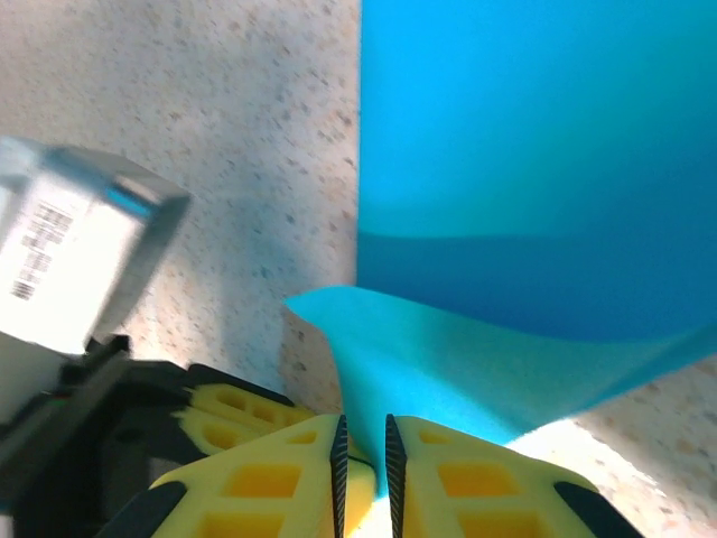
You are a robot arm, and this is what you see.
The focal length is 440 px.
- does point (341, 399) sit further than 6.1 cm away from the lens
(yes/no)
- yes
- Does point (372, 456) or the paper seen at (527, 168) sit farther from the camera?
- point (372, 456)
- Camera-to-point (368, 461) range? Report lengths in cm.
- 14.1 cm
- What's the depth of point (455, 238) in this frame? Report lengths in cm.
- 11.3 cm
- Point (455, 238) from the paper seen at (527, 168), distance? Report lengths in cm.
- 2.4 cm
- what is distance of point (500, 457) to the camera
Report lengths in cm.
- 6.9 cm
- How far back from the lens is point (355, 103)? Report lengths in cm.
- 13.0 cm
